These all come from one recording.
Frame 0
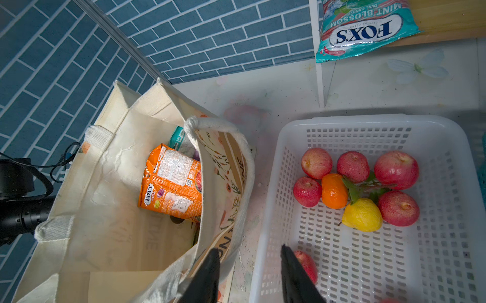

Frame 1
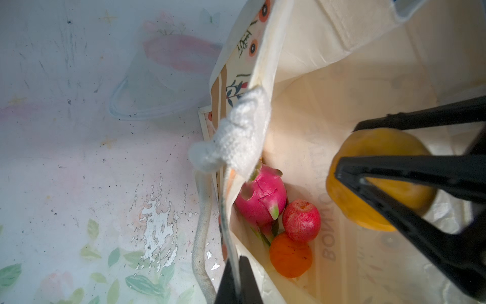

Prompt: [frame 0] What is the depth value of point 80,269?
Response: 236 mm.

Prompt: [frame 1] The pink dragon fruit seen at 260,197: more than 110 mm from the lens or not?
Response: Yes.

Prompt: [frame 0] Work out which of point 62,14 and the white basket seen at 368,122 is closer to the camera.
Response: The white basket seen at 368,122.

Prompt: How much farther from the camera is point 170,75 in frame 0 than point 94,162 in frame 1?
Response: 537 mm.

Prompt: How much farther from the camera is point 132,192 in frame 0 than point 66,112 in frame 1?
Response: 65 mm.

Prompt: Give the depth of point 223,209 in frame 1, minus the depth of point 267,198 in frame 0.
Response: -224 mm.

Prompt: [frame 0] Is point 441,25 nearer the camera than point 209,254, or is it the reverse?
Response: Point 209,254.

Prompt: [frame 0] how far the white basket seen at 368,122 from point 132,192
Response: 457 mm.

